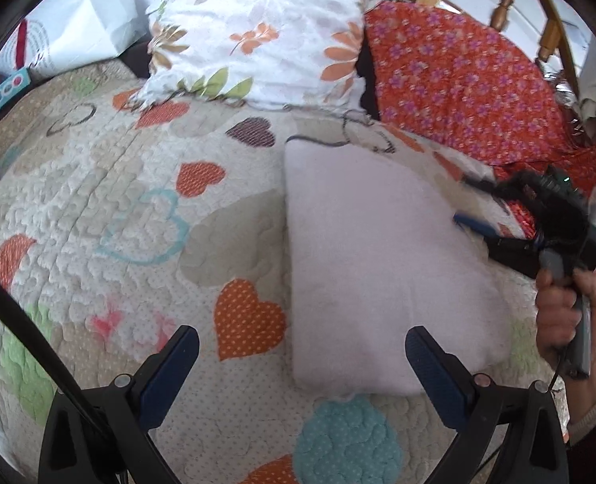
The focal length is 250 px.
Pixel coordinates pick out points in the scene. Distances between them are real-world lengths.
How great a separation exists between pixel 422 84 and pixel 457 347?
0.54 metres

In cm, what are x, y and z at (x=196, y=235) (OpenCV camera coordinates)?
(-9.0, -0.6, 20.4)

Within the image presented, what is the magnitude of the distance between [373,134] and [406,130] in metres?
0.20

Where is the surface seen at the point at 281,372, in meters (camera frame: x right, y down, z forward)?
(-0.012, 0.088, 0.148)

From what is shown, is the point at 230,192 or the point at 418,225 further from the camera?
the point at 230,192

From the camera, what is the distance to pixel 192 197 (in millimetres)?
232

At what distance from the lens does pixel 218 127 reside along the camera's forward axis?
1.030 ft

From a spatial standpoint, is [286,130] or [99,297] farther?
[286,130]

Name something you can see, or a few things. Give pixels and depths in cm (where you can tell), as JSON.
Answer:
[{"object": "orange-red flowered cloth", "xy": [457, 77], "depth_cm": 37.6}, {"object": "heart-patterned quilt", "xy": [127, 211], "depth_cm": 20.0}, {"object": "white bag", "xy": [67, 33]}, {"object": "pale pink garment", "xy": [385, 260], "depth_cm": 16.5}, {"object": "white floral pillow", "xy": [258, 41]}]

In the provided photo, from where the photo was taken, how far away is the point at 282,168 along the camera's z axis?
28.7 cm

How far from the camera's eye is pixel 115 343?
12.6 centimetres

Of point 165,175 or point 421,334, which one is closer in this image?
point 421,334

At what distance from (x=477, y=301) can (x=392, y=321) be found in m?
0.10

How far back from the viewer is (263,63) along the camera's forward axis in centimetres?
32.2

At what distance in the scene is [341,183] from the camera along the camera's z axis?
0.753ft

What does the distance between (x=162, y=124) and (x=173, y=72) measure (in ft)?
0.41

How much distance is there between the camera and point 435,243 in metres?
0.20

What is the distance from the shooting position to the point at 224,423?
0.12 m
